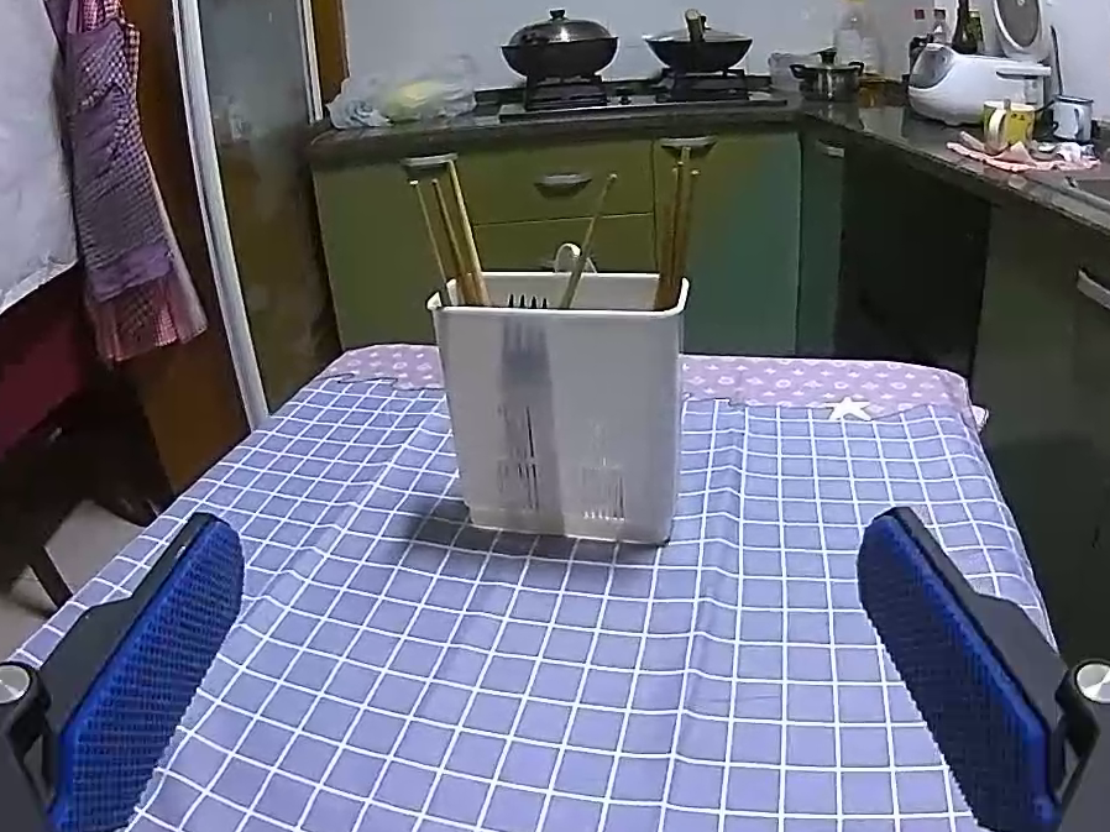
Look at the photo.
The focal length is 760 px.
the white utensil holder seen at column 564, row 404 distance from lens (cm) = 43.3
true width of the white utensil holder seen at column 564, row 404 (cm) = 13.7
